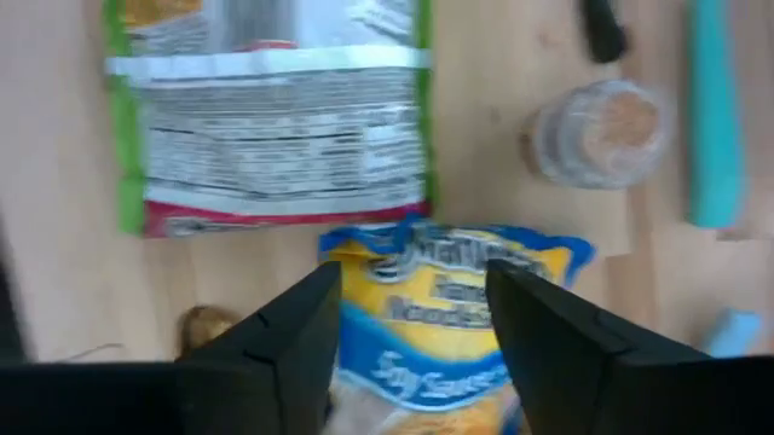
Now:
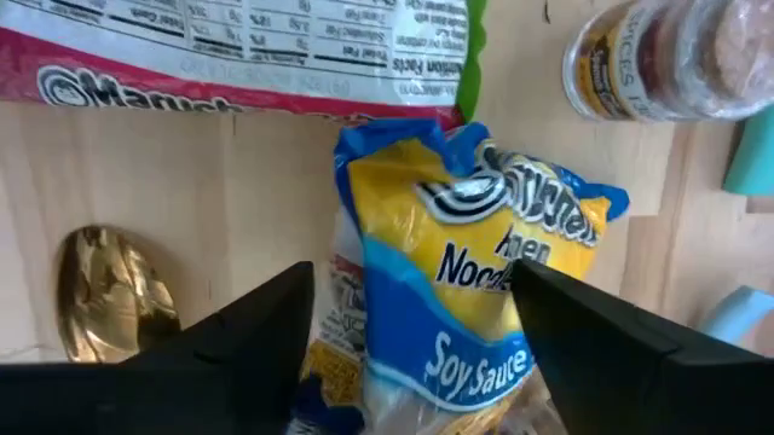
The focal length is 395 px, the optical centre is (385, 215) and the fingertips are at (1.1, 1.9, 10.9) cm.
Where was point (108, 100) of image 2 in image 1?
[203, 231]
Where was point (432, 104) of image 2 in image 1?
[401, 204]
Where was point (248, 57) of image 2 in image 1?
[277, 198]
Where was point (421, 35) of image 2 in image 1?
[383, 164]
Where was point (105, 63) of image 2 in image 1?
[200, 211]
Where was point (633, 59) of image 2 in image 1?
[544, 150]
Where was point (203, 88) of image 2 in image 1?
[254, 218]
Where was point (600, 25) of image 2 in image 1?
[526, 125]
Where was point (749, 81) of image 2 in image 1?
[611, 163]
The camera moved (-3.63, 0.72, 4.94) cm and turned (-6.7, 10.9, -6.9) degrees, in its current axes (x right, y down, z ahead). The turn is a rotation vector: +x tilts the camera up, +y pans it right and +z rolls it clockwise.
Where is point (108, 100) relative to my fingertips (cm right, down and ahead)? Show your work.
Match in image 1: (203, 231)
Lens distortion: small
Without the rotation = (203, 231) rotated by (6.7, -10.9, 6.9) degrees = (103, 154)
Parallax in y = 154 - 100 = 54 px
Pixels from centre = 154 - 215 = -61 px
Depth = (focal length * move down - pixels from centre * move ahead) / parallax = (395 * 0.72 - (-61) * 4.94) / 54 = (284.4 - (-301.34)) / 54 = 585.74 / 54 = 10.8 cm
Right of the camera = (x - centre x) * depth / focal length = (108 - 385) * 10.8 / 395 = -7.6 cm
Down from the camera = (y - centre y) * depth / focal length = (100 - 215) * 10.8 / 395 = -3.1 cm
Offset = (right, down, depth) - fingertips = (-7.6, -3.1, 10.8) - (1.1, 1.9, 10.9) = (-8.7, -5.0, -0.1) cm
Between the fingers? no
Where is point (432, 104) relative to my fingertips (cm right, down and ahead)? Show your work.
Match in image 1: (401, 204)
Lens distortion: small
Without the rotation = (401, 204) rotated by (6.7, -10.9, 6.9) degrees = (329, 154)
Parallax in x = 329 - 432 = -103 px
Pixels from centre = 329 - 385 = -56 px
Depth = (focal length * move right - pixels from centre * move ahead) / parallax = (395 * (-3.63) - (-56) * 4.94) / (-103) = (-1433.85 - (-276.64)) / (-103) = -1157.21 / (-103) = 11.2 cm
Right of the camera = (x - centre x) * depth / focal length = (432 - 385) * 11.2 / 395 = 1.3 cm
Down from the camera = (y - centre y) * depth / focal length = (104 - 215) * 11.2 / 395 = -3.1 cm
Offset = (right, down, depth) - fingertips = (1.3, -3.1, 11.2) - (1.1, 1.9, 10.9) = (0.2, -5.0, 0.3) cm
Between the fingers? no
